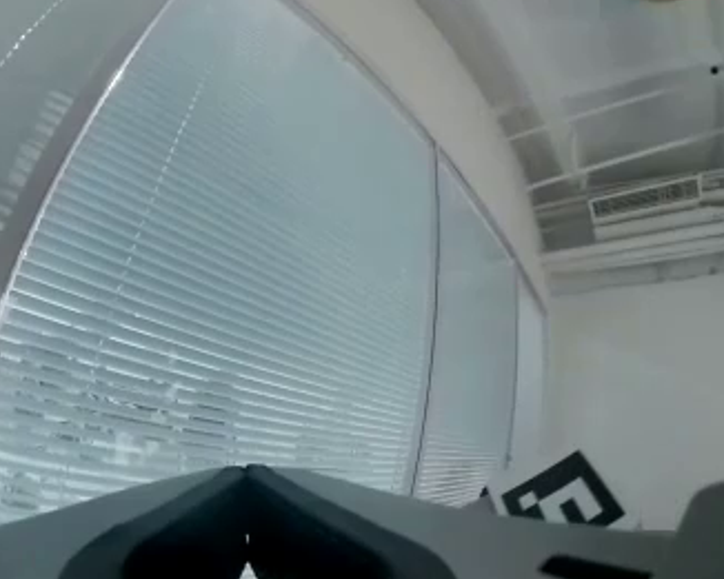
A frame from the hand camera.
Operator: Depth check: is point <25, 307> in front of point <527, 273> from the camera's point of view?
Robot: yes
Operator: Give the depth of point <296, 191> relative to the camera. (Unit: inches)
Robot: 30.1
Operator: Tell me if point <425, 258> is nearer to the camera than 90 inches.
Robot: yes
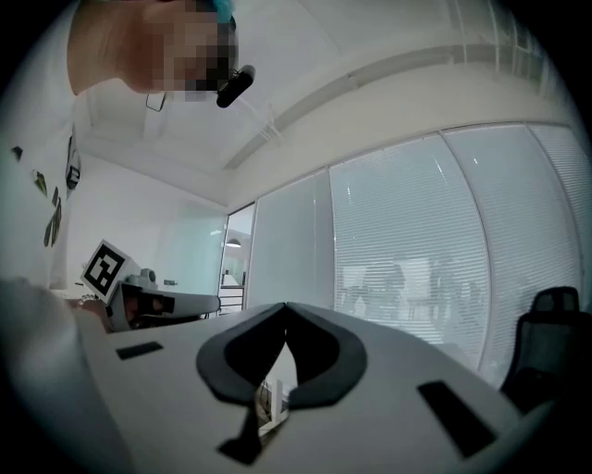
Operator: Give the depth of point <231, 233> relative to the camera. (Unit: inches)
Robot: 100.9
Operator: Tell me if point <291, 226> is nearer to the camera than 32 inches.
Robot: no
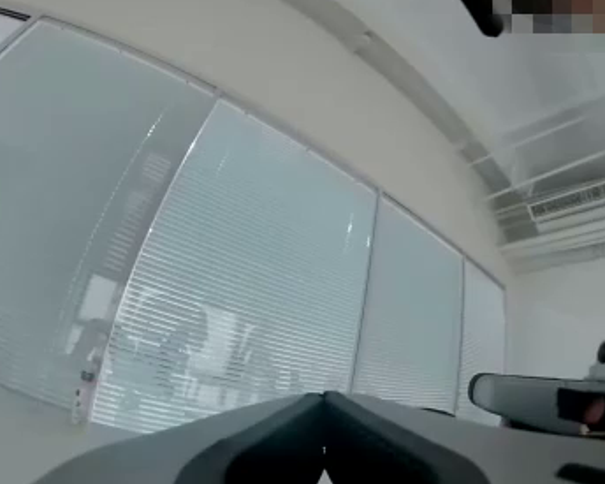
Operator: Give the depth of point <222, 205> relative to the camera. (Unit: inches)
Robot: 46.1
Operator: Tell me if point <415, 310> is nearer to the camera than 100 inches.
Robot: yes
